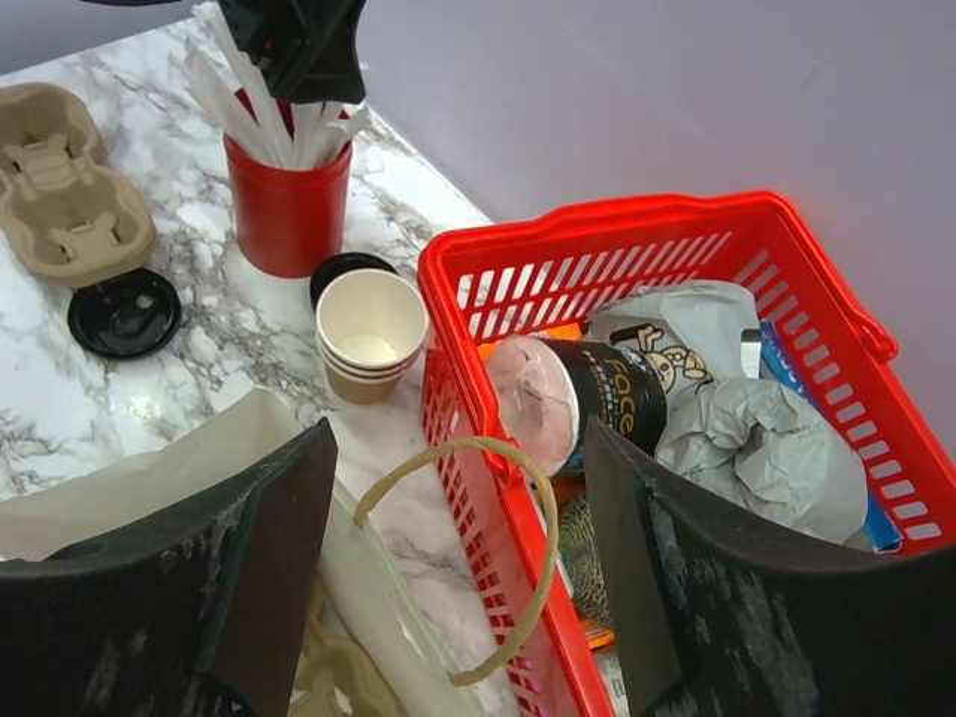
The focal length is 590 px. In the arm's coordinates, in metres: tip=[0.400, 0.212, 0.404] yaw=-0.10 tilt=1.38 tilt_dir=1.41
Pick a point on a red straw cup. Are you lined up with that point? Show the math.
Red straw cup: pixel (290, 209)
Going straight down, the gripper lands at: (391, 542)
Gap right in the picture ≈ -0.087 m
Gap up in the picture ≈ 0.307 m
Picture right, in the arm's axes = (cos(yaw), sin(yaw)) = (cos(-0.10), sin(-0.10)) = (0.995, -0.100)
Picture up, in the arm's axes = (-sin(yaw), cos(yaw)) = (0.100, 0.995)
Move = gap right × picture right + gap up × picture up = -0.087 × (0.995, -0.100) + 0.307 × (0.100, 0.995) = (-0.056, 0.314) m
New position = tip + move = (0.400, 0.212) + (-0.056, 0.314) = (0.344, 0.526) m
Length of the move = √((-0.056)² + 0.314²) = 0.319 m
Lined up (within 0.02 m)? 0.319 ≥ 0.02, so no
